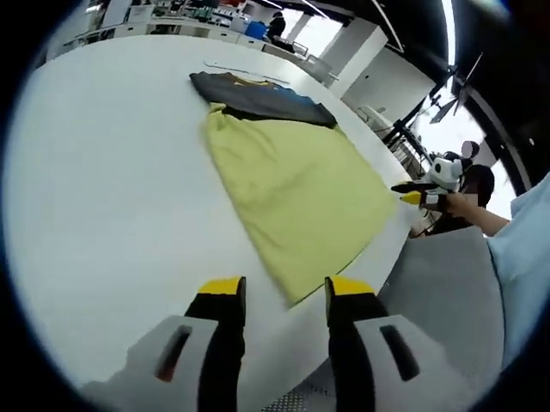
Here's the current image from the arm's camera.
* **farther from camera (pixel (406, 95) vs pixel (394, 175)):** Pixel (406, 95)
* **depth margin pixel (246, 116) over pixel (286, 343):** 13.9 centimeters
* **point-to-point distance pixel (286, 343)–pixel (394, 175):** 55.4 centimeters
* **pixel (186, 185) distance from viewpoint:** 14.2 centimeters
* **closer to viewer pixel (353, 139) vs pixel (290, 45):** Pixel (353, 139)
